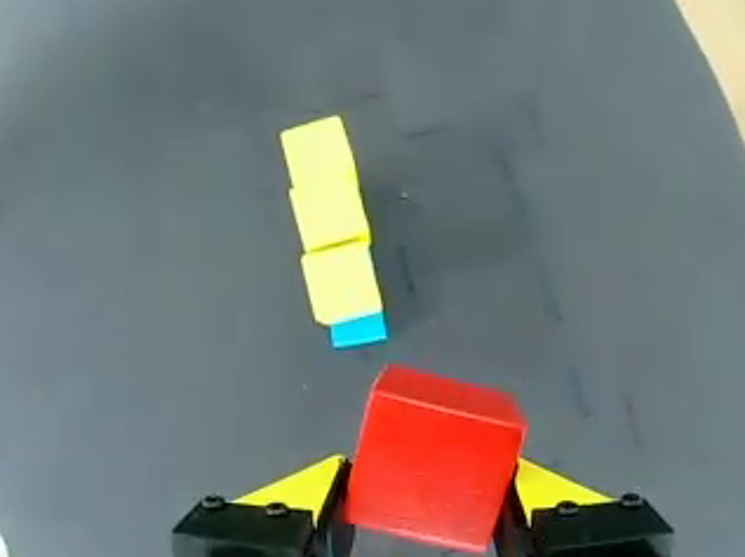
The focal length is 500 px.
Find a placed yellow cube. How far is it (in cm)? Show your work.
Location: (327, 205)
Opposite edges: (296, 220), (363, 207)
Apparent span = √((363 − 296)² + (220 − 207)²) = 68 px
Actual span ≈ 3.1 cm
Distance from the camera = focal length × actual span ÷ apparent span = 500 × 3.1 ÷ 68 = 22.8 cm
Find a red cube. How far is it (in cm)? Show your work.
Location: (438, 445)
Opposite edges: (360, 441), (513, 479)
Apparent span = √((513 − 360)² + (479 − 441)²) = 158 px
Actual span ≈ 3.1 cm
Distance from the camera = focal length × actual span ÷ apparent span = 500 × 3.1 ÷ 158 = 9.8 cm
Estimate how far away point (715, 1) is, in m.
1.256
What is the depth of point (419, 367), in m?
0.298
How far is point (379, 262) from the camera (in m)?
0.307
